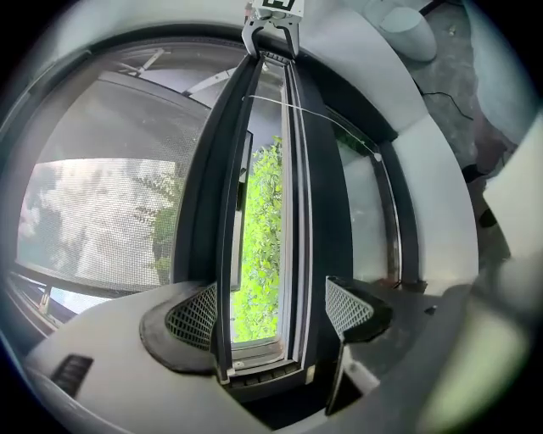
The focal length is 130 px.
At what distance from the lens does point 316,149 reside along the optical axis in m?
0.155

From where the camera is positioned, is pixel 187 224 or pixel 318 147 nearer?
pixel 187 224

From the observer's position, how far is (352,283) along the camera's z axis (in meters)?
0.082

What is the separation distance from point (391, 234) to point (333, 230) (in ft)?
1.811

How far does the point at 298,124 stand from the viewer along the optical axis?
0.160m

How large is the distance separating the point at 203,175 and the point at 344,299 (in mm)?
164

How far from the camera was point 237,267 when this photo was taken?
40.7cm

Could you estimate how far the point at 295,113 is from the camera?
6.58 inches

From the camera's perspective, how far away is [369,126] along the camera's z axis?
46.2 cm

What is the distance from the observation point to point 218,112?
0.137m

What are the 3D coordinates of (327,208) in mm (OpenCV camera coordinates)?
(63, -9, 142)

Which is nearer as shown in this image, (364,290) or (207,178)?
(364,290)

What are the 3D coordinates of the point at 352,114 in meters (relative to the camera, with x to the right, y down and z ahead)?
(0.353, -0.456, 0.422)

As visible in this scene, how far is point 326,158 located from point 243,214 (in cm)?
35.3

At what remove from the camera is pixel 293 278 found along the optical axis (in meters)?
0.119

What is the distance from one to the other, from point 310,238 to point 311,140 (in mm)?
130

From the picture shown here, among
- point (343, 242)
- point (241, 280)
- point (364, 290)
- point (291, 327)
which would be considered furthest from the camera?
point (241, 280)
